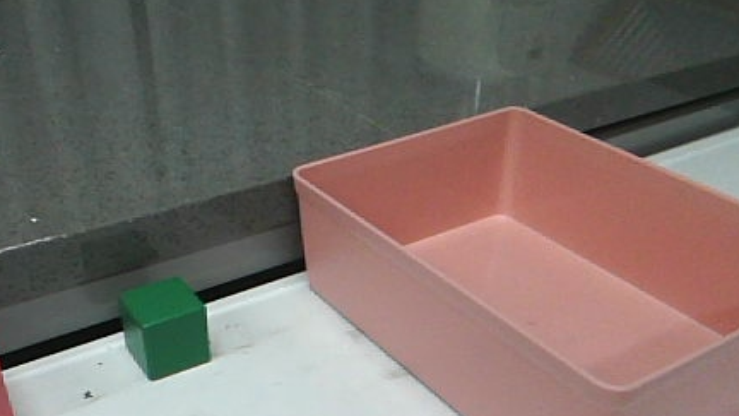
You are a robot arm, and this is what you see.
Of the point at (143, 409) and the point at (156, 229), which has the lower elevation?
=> the point at (143, 409)
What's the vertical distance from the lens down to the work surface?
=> 36.9 centimeters
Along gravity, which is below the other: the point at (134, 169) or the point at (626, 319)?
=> the point at (626, 319)
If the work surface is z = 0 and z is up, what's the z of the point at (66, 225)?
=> 9.4 centimeters
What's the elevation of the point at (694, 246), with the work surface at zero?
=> 5.2 centimeters
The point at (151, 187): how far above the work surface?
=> 9.4 centimeters
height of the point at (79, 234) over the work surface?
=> 9.2 centimeters
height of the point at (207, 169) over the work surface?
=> 9.3 centimeters
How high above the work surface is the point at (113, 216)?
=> 9.4 centimeters
